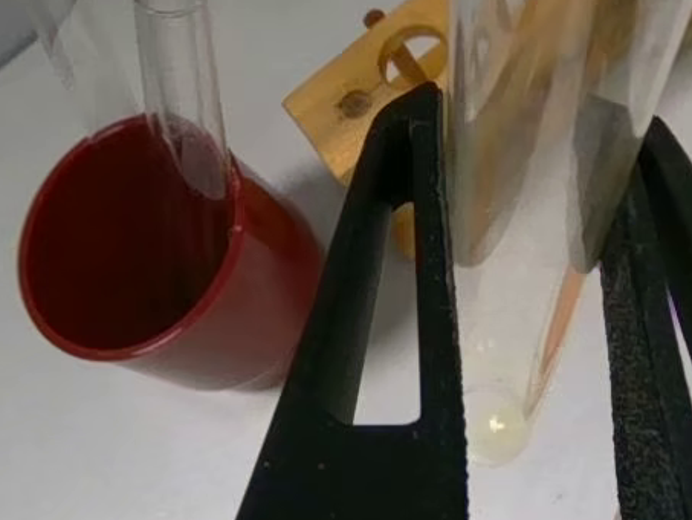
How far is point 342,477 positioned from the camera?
0.080m

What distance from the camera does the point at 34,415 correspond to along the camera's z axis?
0.421 metres

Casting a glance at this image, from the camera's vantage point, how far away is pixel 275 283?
1.087 feet

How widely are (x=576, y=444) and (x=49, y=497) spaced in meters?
0.208

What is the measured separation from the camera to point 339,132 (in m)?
0.299

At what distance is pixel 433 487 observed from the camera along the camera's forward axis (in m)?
0.078

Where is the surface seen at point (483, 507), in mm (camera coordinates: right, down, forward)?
(48, 83, 342)

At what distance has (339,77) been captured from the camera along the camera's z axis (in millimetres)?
304

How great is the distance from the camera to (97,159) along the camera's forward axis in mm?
338

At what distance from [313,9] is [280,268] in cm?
14.7

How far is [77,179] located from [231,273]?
72 millimetres

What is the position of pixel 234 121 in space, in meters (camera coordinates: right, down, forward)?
(-0.047, -0.060, 0.425)

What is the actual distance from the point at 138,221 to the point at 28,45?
178mm

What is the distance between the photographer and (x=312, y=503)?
0.256 feet

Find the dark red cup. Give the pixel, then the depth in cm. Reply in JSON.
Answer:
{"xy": [135, 257], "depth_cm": 36.4}
